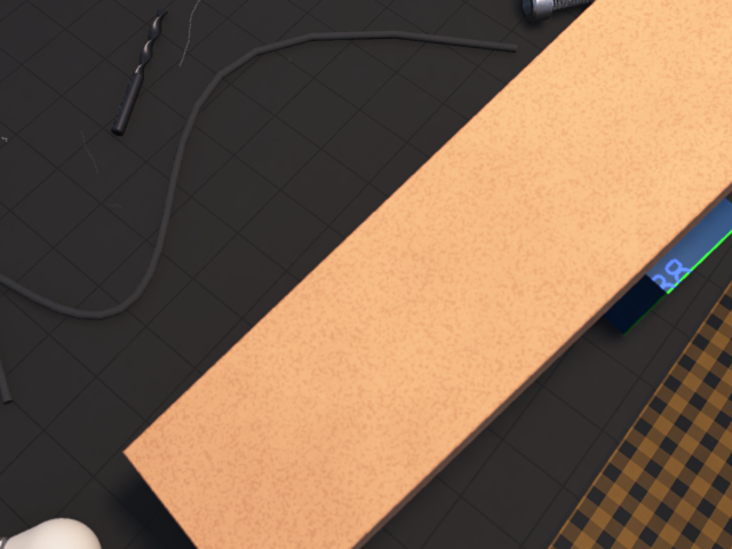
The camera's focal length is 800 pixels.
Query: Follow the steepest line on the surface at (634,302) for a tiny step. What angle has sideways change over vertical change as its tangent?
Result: Roughly 0°.
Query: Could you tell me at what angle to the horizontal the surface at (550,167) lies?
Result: Roughly 16°.
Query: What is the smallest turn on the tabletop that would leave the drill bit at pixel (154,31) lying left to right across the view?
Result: Roughly 79°.
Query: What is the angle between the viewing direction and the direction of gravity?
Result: Roughly 24°.
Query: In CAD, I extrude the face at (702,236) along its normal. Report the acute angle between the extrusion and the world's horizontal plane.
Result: Roughly 90°.
